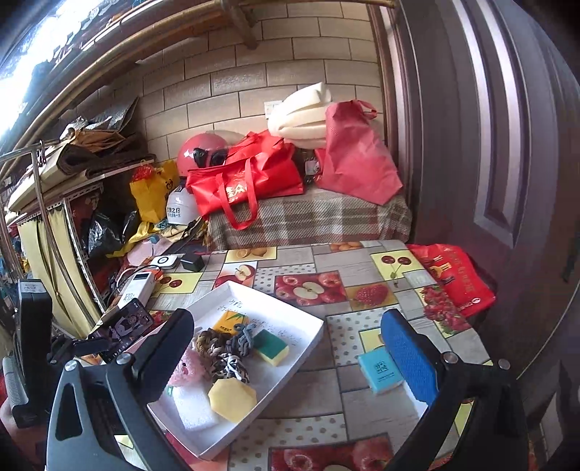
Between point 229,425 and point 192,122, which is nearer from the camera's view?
point 229,425

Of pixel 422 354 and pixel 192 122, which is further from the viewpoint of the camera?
pixel 192 122

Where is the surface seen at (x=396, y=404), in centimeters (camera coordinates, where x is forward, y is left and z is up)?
(23.9, -16.0, -23.3)

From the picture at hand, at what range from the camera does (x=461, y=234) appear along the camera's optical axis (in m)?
0.64

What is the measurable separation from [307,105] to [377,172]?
0.32m

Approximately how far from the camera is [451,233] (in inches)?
27.56

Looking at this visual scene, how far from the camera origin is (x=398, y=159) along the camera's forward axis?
0.75 metres

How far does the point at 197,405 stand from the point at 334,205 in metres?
0.67

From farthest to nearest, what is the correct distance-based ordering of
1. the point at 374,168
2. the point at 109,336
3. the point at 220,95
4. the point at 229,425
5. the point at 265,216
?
the point at 220,95, the point at 265,216, the point at 374,168, the point at 109,336, the point at 229,425

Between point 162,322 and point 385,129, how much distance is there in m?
1.03

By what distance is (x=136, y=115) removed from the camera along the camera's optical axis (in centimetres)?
87.1

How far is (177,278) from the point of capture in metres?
0.59

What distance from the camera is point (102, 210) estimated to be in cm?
84.0

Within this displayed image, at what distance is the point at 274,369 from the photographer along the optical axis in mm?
326

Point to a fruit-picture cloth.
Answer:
[326, 268]

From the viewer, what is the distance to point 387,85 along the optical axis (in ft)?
2.14

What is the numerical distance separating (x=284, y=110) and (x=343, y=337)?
72.6 cm

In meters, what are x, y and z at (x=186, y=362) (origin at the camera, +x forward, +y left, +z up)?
(0.276, 0.150, -0.173)
